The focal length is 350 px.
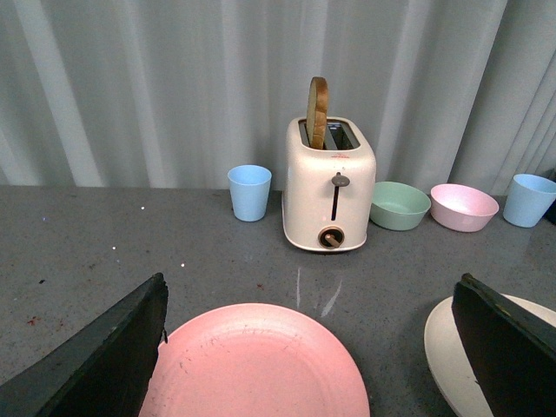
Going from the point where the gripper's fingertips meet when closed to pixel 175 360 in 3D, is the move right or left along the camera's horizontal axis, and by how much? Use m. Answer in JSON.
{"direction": "left", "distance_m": 0.117}

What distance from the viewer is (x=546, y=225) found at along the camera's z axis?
2.189 feet

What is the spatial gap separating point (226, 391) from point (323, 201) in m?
0.276

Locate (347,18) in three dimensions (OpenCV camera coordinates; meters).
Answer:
(0.120, -0.336, 0.594)

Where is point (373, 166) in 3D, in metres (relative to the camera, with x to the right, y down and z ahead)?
(0.136, -0.067, 0.495)

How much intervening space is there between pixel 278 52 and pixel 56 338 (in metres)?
0.556

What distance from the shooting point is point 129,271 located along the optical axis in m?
0.519

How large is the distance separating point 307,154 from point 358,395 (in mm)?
311

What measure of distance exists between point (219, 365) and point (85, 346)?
0.337 m

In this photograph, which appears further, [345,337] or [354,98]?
[354,98]

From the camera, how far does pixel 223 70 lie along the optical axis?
2.015 ft

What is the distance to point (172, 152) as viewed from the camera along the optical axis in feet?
2.331

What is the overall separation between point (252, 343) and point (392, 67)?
519 millimetres

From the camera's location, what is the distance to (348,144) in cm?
56.0

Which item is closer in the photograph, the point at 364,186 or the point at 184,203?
the point at 364,186

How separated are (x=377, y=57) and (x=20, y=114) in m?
0.693

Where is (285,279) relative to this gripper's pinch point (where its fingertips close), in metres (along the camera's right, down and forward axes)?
(0.003, 0.076, 0.413)

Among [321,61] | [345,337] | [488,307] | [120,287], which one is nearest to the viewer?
[488,307]

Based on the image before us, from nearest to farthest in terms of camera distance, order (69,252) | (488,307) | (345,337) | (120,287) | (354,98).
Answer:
1. (488,307)
2. (345,337)
3. (120,287)
4. (69,252)
5. (354,98)

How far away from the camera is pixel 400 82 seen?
0.628 metres

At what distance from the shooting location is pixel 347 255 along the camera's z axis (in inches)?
22.30

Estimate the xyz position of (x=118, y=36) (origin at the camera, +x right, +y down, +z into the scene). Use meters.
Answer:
(-0.272, -0.302, 0.588)

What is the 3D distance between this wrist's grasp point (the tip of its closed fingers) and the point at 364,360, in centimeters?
35.0

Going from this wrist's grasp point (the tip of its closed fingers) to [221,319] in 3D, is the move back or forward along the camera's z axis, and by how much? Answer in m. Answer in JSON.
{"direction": "forward", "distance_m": 0.303}

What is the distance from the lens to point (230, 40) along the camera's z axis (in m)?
0.584

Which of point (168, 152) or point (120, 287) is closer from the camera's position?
point (120, 287)

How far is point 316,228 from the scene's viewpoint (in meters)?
0.528
